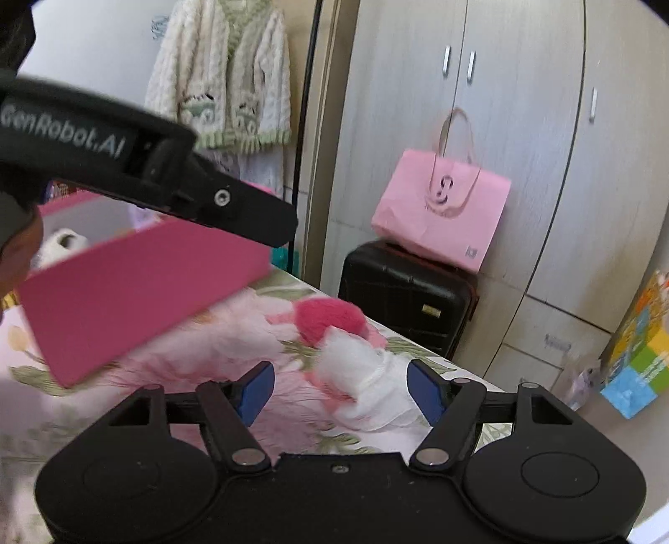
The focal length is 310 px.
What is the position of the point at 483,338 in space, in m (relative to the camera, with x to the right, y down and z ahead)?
(0.477, 0.139, 0.942)

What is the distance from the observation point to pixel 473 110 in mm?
686

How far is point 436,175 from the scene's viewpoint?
751mm

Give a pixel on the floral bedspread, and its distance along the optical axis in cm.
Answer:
(209, 347), 26.6 cm

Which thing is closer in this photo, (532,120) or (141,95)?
(532,120)

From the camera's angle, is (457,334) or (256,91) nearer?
(457,334)

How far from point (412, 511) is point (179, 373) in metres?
0.24

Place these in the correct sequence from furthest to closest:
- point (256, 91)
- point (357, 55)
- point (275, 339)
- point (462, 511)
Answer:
point (256, 91), point (357, 55), point (275, 339), point (462, 511)

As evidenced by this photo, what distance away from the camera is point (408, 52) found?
69.7 centimetres

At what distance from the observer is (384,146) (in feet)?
2.85

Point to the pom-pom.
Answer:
[330,318]

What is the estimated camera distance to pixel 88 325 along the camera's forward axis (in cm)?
19.3

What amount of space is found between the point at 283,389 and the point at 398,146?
2.737 ft

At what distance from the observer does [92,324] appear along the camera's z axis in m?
0.20

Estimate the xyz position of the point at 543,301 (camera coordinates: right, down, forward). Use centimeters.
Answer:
(61.3, 1.6, 78.7)

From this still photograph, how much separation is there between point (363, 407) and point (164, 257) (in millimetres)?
207

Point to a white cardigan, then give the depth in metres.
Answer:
[226, 84], 0.843 metres

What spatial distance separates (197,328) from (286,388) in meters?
0.12

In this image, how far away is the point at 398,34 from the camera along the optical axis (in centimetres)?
68.0

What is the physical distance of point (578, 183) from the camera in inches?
23.91
